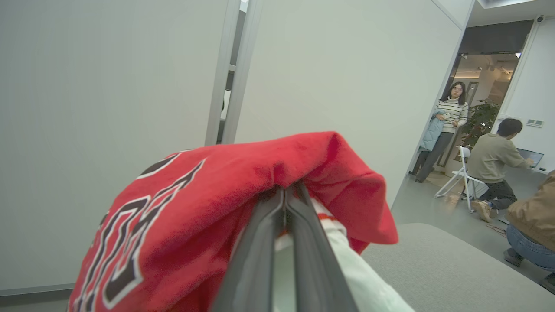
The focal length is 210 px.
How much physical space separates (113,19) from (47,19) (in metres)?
0.116

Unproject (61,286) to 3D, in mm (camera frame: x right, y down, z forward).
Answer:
(-634, 388, 583)

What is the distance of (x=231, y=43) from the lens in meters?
0.556

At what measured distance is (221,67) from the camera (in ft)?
1.858

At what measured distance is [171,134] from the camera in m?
0.565

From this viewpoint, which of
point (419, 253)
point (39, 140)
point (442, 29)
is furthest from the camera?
point (442, 29)

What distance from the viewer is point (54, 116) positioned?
44.2cm

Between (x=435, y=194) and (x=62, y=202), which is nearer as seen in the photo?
(x=62, y=202)

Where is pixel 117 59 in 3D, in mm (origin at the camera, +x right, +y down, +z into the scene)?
(-356, -214, 460)

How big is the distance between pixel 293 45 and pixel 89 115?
555 millimetres

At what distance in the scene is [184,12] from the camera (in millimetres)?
485

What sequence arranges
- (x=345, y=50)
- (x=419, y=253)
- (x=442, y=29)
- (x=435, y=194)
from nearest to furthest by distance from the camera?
1. (x=419, y=253)
2. (x=345, y=50)
3. (x=442, y=29)
4. (x=435, y=194)

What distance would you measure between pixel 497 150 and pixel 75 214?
3.455 m

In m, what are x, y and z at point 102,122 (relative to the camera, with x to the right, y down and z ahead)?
(-0.411, -0.076, 0.486)

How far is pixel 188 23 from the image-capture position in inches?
19.59

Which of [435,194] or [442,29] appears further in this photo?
[435,194]

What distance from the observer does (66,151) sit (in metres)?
0.471

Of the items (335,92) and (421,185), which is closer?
(335,92)

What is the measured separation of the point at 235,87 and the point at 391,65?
63.0 centimetres

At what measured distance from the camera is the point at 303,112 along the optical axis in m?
0.718

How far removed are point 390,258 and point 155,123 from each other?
2.309 ft

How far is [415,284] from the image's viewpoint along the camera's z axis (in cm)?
47.3

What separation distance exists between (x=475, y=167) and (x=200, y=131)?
3.161 meters
